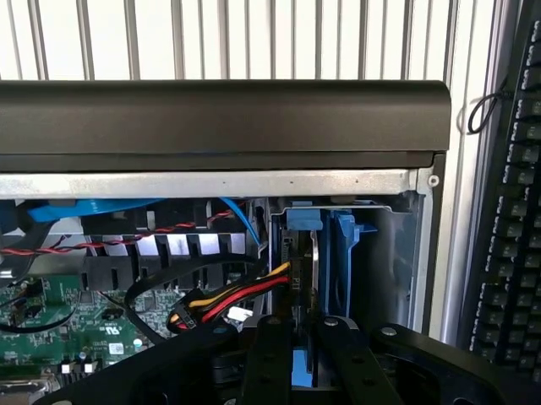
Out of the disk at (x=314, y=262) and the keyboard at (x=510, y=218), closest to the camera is the disk.
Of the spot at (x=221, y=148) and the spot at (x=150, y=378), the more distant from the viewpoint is the spot at (x=221, y=148).
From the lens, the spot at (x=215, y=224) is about 21.3 centimetres away.
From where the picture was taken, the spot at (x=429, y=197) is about 14.5 centimetres away.
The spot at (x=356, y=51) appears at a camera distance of 29.9 centimetres.
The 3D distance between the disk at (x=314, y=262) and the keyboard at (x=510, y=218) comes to 23.2 centimetres.
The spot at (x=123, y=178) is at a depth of 13.9 centimetres.
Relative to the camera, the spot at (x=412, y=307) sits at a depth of 16.1 centimetres.
